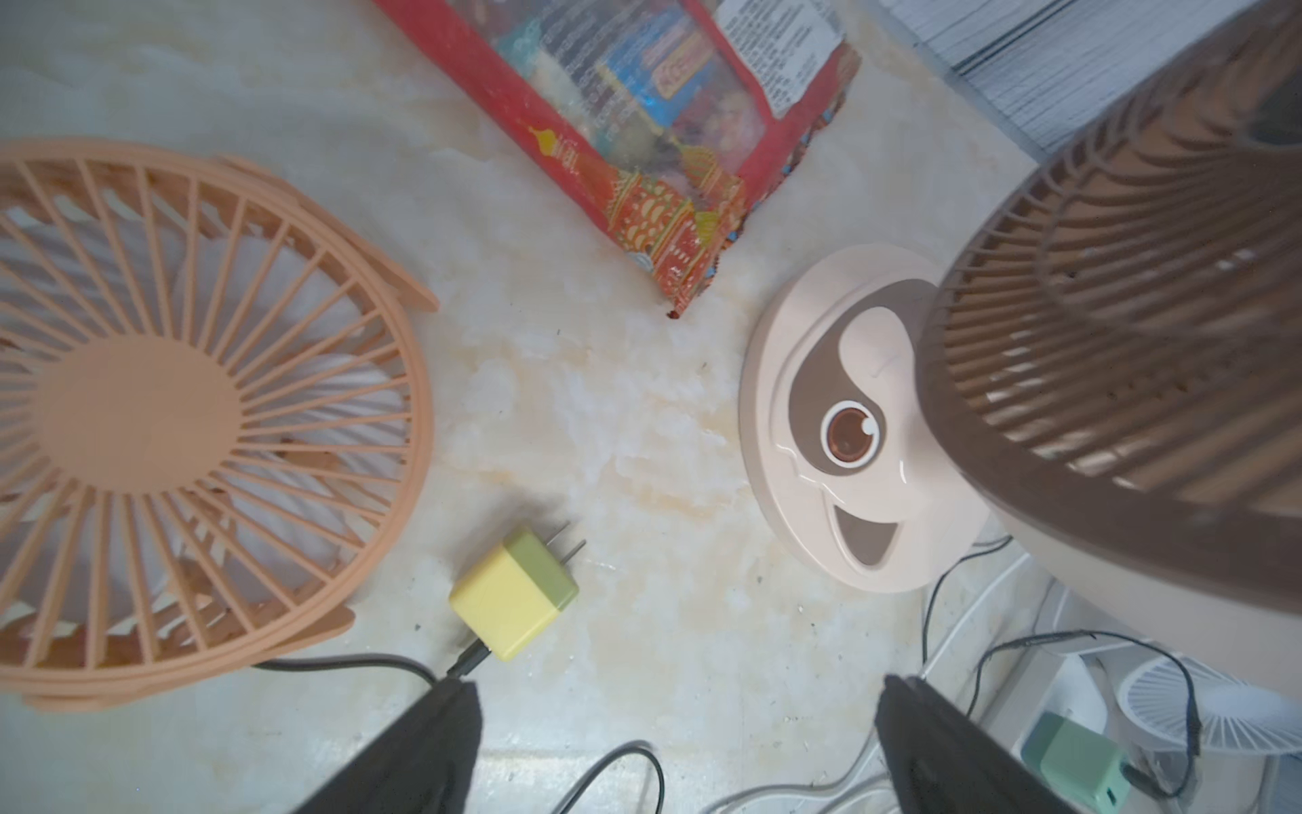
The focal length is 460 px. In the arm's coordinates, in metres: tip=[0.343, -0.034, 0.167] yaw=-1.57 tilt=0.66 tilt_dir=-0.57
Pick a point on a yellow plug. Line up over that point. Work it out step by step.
Yellow plug: at (514, 599)
Going straight down, the gripper lands at: (551, 547)
Offset right in the picture ≈ -0.017 m
Offset up in the picture ≈ -0.018 m
Picture right, in the arm's axes = (cos(yaw), sin(yaw)) = (cos(-1.57), sin(-1.57)) = (0.001, -1.000)
Picture up, in the arm's axes = (-sin(yaw), cos(yaw)) = (1.000, 0.001)
Move = offset right × picture right + offset up × picture up = -0.017 × (0.001, -1.000) + (-0.018) × (1.000, 0.001) = (-0.018, 0.017) m
New position = tip + move = (0.343, -0.034) + (-0.018, 0.017) = (0.325, -0.017) m
Distance to move = √((-0.018)² + 0.017²) = 0.025 m
Lined up to begin with (within 0.02 m)? 0.025 ≥ 0.02, so no
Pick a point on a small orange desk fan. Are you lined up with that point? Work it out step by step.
Small orange desk fan: at (141, 422)
Going straight down, the gripper lands at: (551, 547)
Offset right in the picture ≈ -0.132 m
Offset up in the picture ≈ 0.052 m
Picture right, in the arm's axes = (cos(yaw), sin(yaw)) = (cos(-1.57), sin(-1.57)) = (0.001, -1.000)
Picture up, in the arm's axes = (-sin(yaw), cos(yaw)) = (1.000, 0.001)
Move = offset right × picture right + offset up × picture up = -0.132 × (0.001, -1.000) + 0.052 × (1.000, 0.001) = (0.052, 0.132) m
New position = tip + move = (0.343, -0.034) + (0.052, 0.132) = (0.395, 0.098) m
Distance to move = √(0.052² + 0.132²) = 0.142 m
Lined up (within 0.02 m)? 0.142 ≥ 0.02, so no
